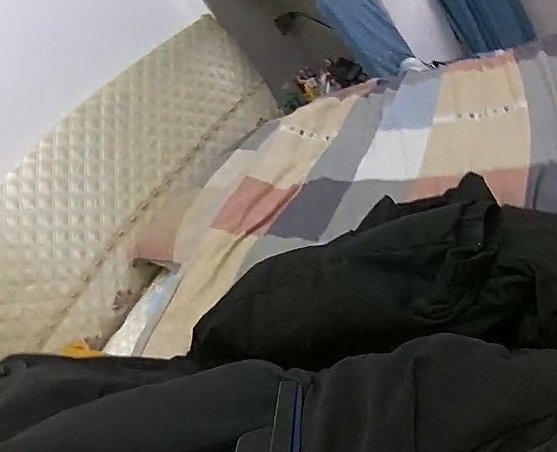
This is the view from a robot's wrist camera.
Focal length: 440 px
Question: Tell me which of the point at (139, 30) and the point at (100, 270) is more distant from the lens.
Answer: the point at (139, 30)

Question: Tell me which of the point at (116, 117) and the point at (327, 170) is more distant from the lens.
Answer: the point at (116, 117)

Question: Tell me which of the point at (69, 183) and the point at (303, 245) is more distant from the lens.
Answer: the point at (69, 183)

